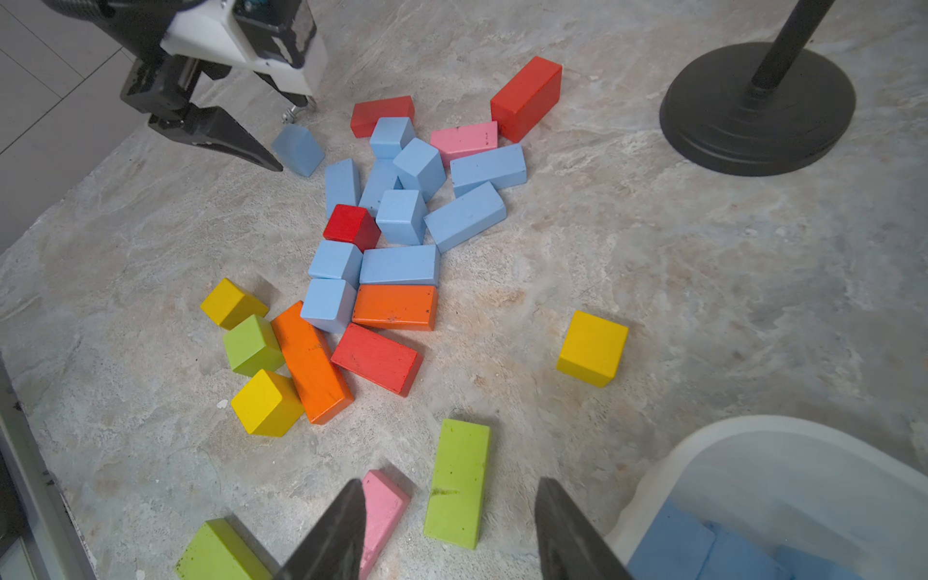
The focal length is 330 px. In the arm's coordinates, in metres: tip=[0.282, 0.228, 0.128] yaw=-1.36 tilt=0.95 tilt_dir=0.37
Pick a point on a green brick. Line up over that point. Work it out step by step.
Green brick: at (459, 482)
Spot straight below the gripper: (492, 488)
Offset right in the picture ≈ -0.018 m
Offset up in the picture ≈ 0.003 m
Picture right, in the arm's axes = (cos(yaw), sin(yaw)) = (cos(-1.36), sin(-1.36)) = (0.209, -0.978)
Picture up, in the arm's axes = (-sin(yaw), cos(yaw)) = (0.978, 0.209)
Move = offset right × picture right + offset up × picture up = -0.018 × (0.209, -0.978) + 0.003 × (0.978, 0.209) = (-0.001, 0.018) m
New position = tip + move = (0.282, 0.228) + (-0.001, 0.018) = (0.281, 0.246) m
Length of the move = √((-0.001)² + 0.018²) = 0.018 m
Lined up to begin with (within 0.02 m)? 0.018 < 0.02, so yes
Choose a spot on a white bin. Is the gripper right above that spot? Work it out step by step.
White bin: at (753, 427)
Spot straight below the gripper: (492, 488)
Offset right in the picture ≈ 0.110 m
Offset up in the picture ≈ 0.022 m
Picture right, in the arm's axes = (cos(yaw), sin(yaw)) = (cos(-1.36), sin(-1.36)) = (0.209, -0.978)
Picture up, in the arm's axes = (-sin(yaw), cos(yaw)) = (0.978, 0.209)
Move = offset right × picture right + offset up × picture up = 0.110 × (0.209, -0.978) + 0.022 × (0.978, 0.209) = (0.045, -0.103) m
New position = tip + move = (0.282, 0.228) + (0.045, -0.103) = (0.327, 0.125) m
Length of the move = √(0.045² + (-0.103)²) = 0.112 m
Lined up (within 0.02 m)? 0.112 ≥ 0.02, so no
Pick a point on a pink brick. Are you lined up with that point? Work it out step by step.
Pink brick: at (384, 512)
Spot straight below the gripper: (492, 488)
Offset right in the picture ≈ -0.063 m
Offset up in the picture ≈ -0.012 m
Picture right, in the arm's axes = (cos(yaw), sin(yaw)) = (cos(-1.36), sin(-1.36)) = (0.209, -0.978)
Picture up, in the arm's axes = (-sin(yaw), cos(yaw)) = (0.978, 0.209)
Move = offset right × picture right + offset up × picture up = -0.063 × (0.209, -0.978) + (-0.012) × (0.978, 0.209) = (-0.025, 0.059) m
New position = tip + move = (0.282, 0.228) + (-0.025, 0.059) = (0.257, 0.287) m
Length of the move = √((-0.025)² + 0.059²) = 0.064 m
Lined up (within 0.02 m)? 0.064 ≥ 0.02, so no
